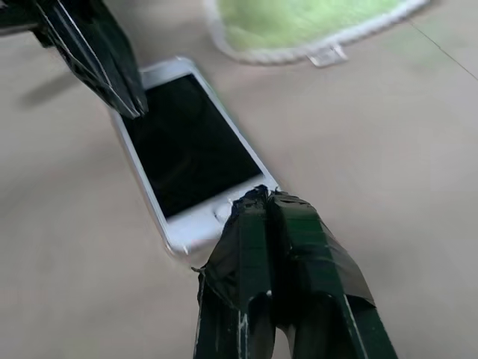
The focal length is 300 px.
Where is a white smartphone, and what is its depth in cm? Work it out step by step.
Location: (195, 164)
Opposite edges: (139, 183), (231, 119)
Span in the image = √((231 - 139)² + (183 - 119)²) = 112 px
Real span ≈ 6.1 cm
Distance from the camera = focal length × real span / span in the image = 300 × 6.1 / 112 = 16.3 cm
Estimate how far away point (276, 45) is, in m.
0.183
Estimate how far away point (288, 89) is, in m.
0.180
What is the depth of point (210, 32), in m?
0.202
